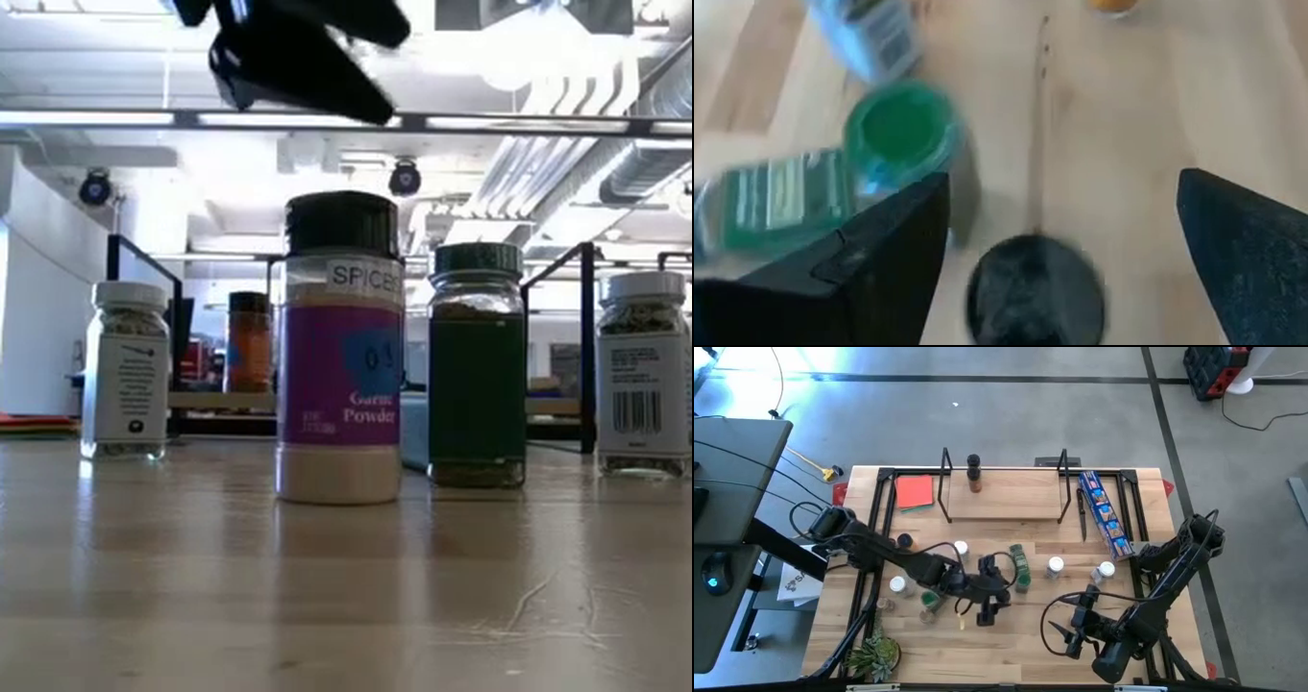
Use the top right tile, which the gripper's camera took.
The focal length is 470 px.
| the lid at (1035, 301) alignment move from the gripper axis | left 0.00 meters and down 0.05 meters |
| range to the lid at (1035, 301) | 0.14 meters |
